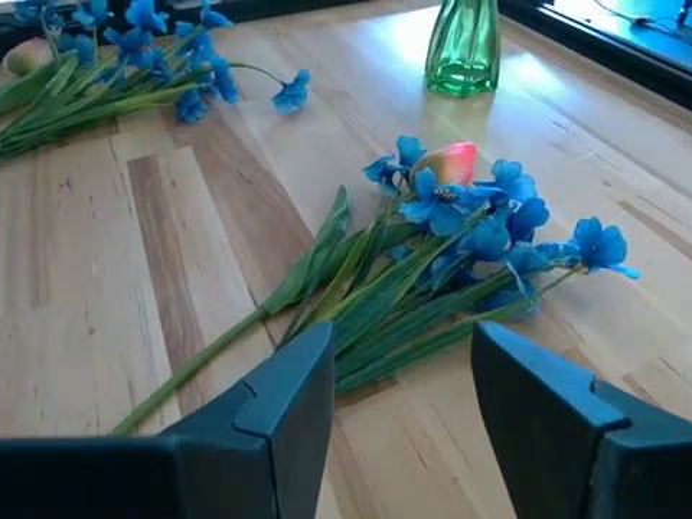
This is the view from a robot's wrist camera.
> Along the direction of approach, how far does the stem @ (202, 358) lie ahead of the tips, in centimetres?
8.4 centimetres
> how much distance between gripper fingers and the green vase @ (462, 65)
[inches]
12.6 inches
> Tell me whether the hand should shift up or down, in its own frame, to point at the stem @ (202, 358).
down
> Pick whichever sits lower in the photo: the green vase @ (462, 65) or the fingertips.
the fingertips
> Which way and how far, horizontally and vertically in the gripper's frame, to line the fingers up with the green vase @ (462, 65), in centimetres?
right 6.4 centimetres / up 7.0 centimetres
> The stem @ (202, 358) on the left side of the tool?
yes
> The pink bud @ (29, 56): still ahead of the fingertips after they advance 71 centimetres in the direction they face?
no
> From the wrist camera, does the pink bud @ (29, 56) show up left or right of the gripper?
left
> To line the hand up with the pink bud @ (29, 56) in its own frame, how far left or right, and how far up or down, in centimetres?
left 28.1 centimetres / up 7.8 centimetres
